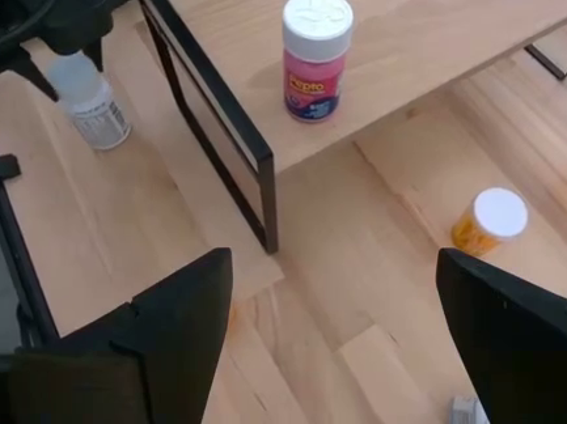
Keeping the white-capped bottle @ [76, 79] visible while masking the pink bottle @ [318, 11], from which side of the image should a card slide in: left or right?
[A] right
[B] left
A

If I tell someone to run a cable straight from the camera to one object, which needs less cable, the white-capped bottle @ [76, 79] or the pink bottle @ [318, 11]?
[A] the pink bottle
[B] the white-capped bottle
A

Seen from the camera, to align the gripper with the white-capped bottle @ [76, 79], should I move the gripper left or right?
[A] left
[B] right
A

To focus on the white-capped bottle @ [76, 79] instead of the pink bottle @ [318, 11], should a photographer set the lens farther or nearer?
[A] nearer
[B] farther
B

